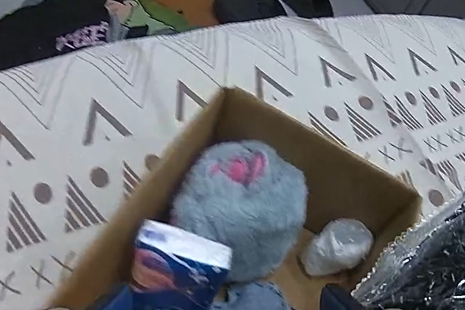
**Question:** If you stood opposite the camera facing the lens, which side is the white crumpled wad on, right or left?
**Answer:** left

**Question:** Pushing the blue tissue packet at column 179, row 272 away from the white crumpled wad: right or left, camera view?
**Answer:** left

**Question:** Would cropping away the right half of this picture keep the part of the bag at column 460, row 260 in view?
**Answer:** no

